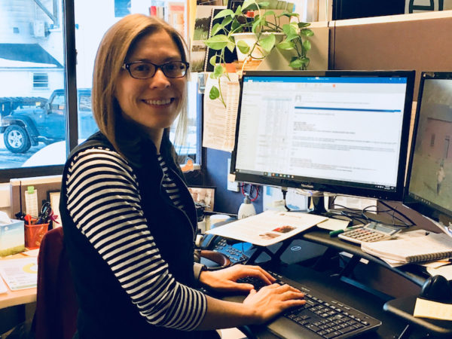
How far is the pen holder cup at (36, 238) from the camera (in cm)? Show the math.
Edge pixels: (36, 224), (36, 248)
Physical size parallel to the image plane ≈ 9.7 cm
Apparent size = 248 - 224 = 24 px
Focal length ≈ 520 px
Distance = focal length * physical size / apparent size = 520 * 9.7 / 24 = 210.2 cm
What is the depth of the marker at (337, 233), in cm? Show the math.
Edge pixels: (329, 234), (344, 231)
Physical size parallel to the image plane ≈ 4.0 cm
Apparent size = sqrt((344 - 329)^2 + (234 - 231)^2) = 15 px
Distance = focal length * physical size / apparent size = 520 * 4.0 / 15 = 138.7 cm
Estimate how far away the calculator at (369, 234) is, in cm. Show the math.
Edge pixels: (339, 238), (399, 228)
Physical size parallel to the image plane ≈ 15.5 cm
Apparent size = sqrt((399 - 339)^2 + (238 - 228)^2) = 61 px
Distance = focal length * physical size / apparent size = 520 * 15.5 / 61 = 132.1 cm
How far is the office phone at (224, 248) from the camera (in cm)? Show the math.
Edge pixels: (200, 244), (249, 256)
Physical size parallel to the image plane ≈ 15.5 cm
Apparent size = sqrt((249 - 200)^2 + (256 - 244)^2) = 50 px
Distance = focal length * physical size / apparent size = 520 * 15.5 / 50 = 161.2 cm
